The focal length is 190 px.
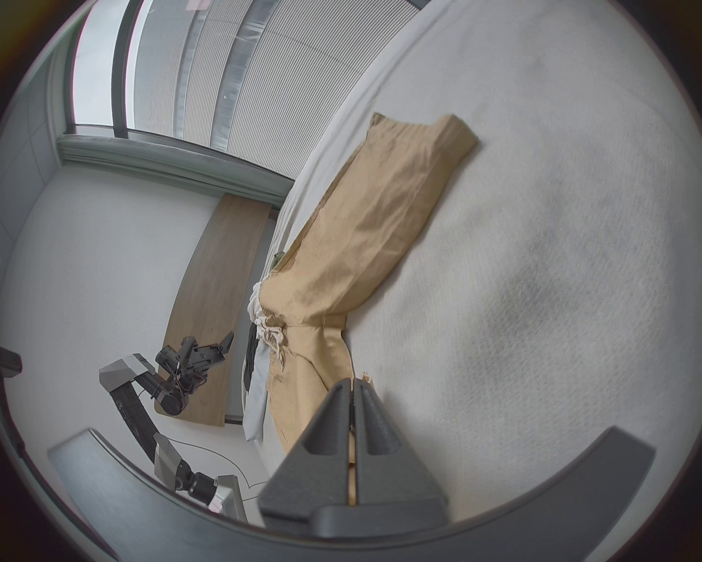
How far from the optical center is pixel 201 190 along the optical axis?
1.100m

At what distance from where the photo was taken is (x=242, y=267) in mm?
1082

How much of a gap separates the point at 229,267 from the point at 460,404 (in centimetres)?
125.8

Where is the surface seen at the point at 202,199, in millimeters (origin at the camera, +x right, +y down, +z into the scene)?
(-1095, -610, 1122)

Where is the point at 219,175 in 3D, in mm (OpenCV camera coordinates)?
(-878, -719, 1015)

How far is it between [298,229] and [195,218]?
3.652 feet

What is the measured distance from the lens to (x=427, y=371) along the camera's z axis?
9.6 centimetres

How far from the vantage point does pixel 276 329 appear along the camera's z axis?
1.195ft

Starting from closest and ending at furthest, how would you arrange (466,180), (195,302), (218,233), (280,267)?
(466,180) → (280,267) → (195,302) → (218,233)

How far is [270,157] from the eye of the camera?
3.627 ft

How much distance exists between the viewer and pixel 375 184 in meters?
0.185

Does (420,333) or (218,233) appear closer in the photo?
(420,333)

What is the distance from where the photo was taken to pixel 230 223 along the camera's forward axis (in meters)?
1.139

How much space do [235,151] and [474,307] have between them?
158.5cm

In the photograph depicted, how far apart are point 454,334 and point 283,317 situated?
0.212m

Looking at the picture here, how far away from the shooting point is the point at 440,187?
0.112 meters

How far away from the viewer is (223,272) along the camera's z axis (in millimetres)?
1011

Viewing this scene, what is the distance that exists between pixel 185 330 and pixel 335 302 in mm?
1101

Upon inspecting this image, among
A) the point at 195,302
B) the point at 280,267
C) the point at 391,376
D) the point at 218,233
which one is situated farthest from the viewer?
the point at 218,233

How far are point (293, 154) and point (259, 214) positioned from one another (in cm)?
49.1

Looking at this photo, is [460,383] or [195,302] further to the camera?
[195,302]

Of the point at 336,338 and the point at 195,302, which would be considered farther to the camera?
the point at 195,302

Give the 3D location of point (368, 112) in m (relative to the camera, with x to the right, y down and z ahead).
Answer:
(0.035, -0.329, 0.290)
